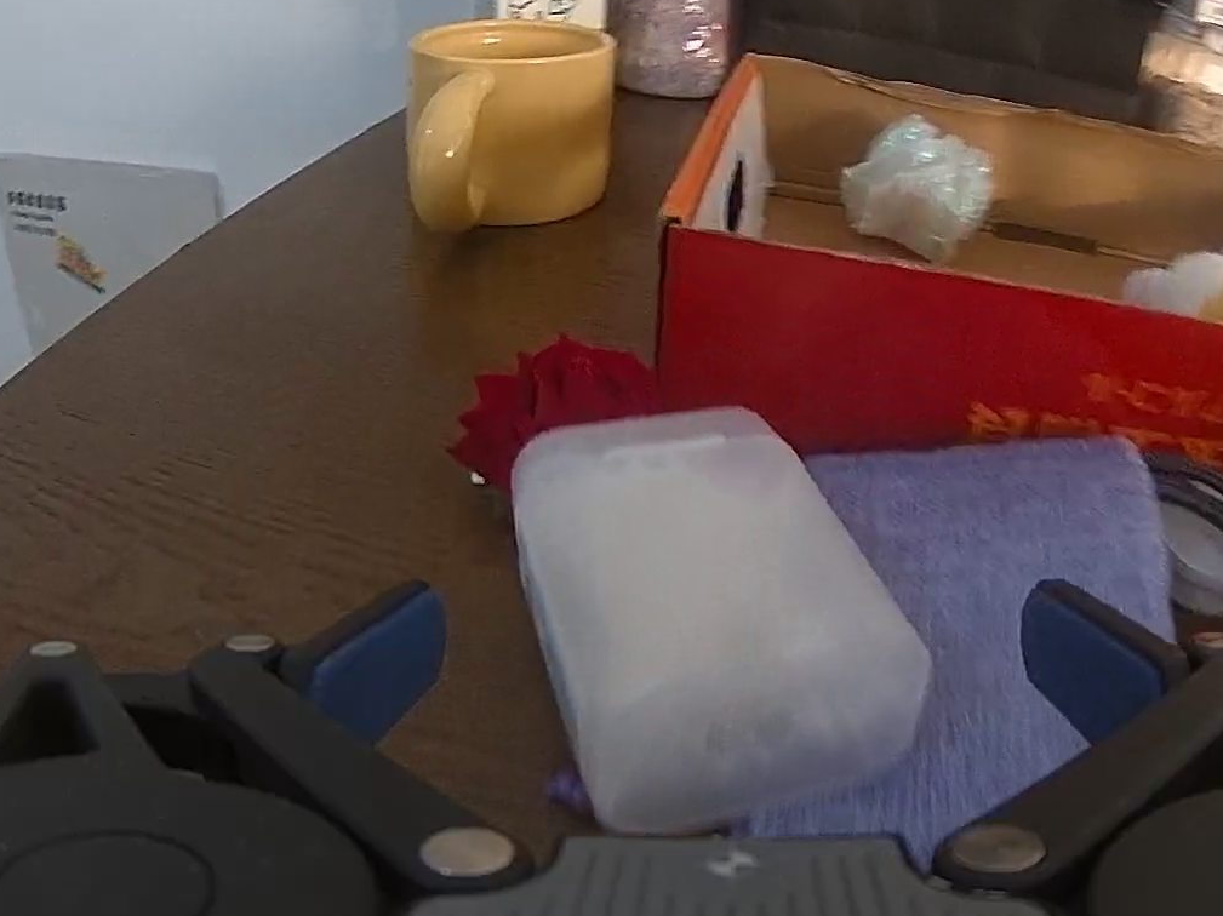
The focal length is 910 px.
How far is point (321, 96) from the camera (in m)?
0.767
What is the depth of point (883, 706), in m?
0.152
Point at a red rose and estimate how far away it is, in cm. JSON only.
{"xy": [560, 394], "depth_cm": 22.9}
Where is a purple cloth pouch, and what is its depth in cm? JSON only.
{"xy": [996, 564], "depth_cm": 20.1}
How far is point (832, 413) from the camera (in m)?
0.251
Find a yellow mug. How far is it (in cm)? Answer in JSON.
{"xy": [512, 127], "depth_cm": 36.6}
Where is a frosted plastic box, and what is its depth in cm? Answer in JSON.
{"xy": [706, 612], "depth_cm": 15.8}
